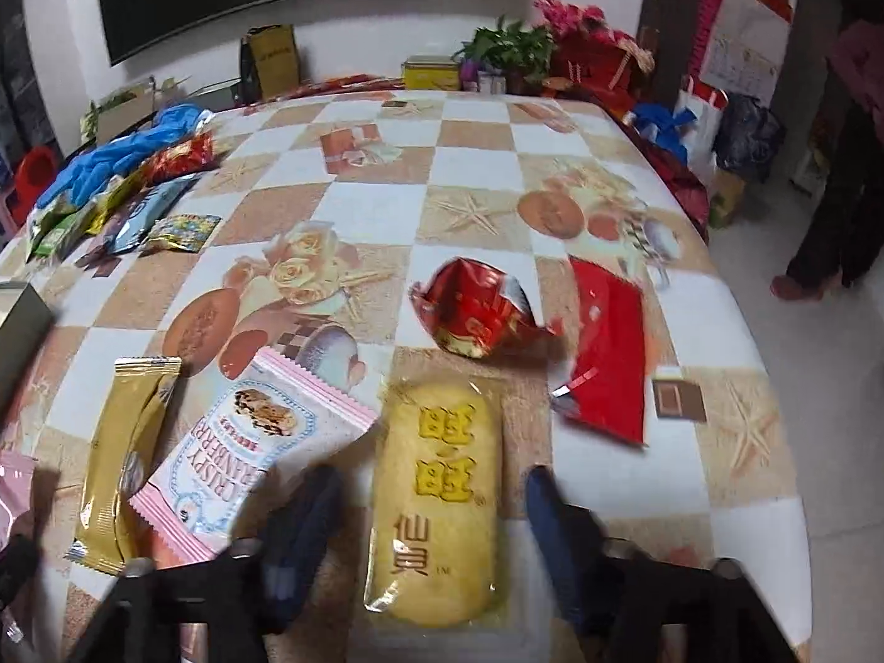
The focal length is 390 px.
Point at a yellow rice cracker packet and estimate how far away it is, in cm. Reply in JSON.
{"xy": [435, 547], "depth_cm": 9.8}
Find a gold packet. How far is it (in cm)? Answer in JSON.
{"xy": [127, 459], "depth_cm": 10.6}
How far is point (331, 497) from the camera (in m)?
0.102
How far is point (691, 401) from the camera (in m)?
0.138
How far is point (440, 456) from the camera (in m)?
0.113
